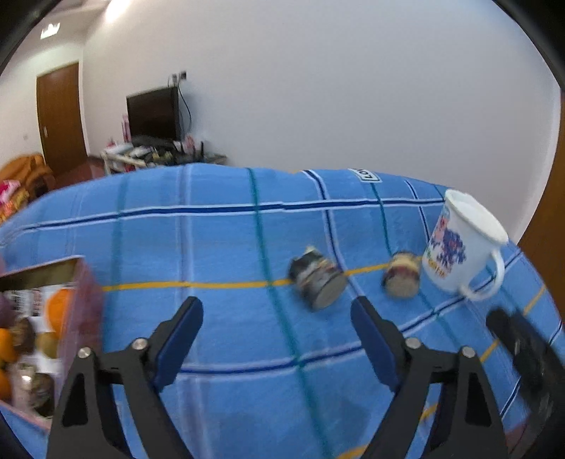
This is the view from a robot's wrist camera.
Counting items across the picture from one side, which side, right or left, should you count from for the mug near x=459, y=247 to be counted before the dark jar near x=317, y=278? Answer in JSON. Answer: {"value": "right"}
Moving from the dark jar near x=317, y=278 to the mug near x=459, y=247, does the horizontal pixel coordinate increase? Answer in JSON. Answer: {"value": "yes"}
